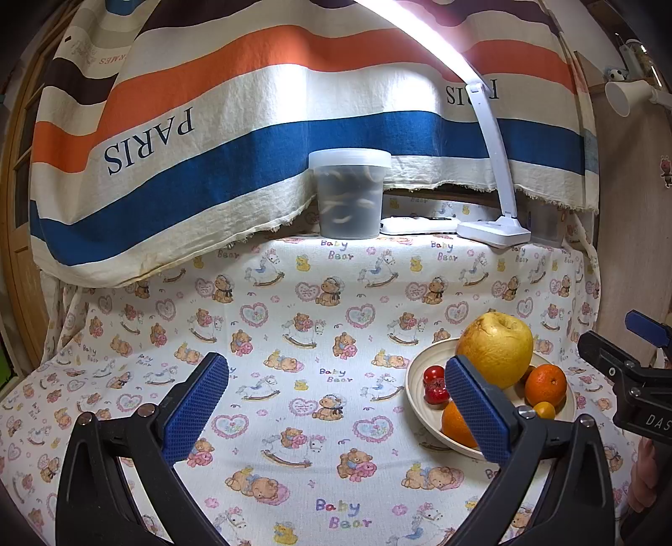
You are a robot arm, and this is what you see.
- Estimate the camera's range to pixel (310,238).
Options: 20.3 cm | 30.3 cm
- 30.3 cm
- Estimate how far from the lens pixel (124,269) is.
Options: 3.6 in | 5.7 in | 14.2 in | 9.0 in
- 9.0 in
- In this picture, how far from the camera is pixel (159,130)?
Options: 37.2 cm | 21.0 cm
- 21.0 cm
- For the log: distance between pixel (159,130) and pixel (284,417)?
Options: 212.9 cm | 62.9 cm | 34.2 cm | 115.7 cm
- 34.2 cm
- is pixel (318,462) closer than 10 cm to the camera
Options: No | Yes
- No
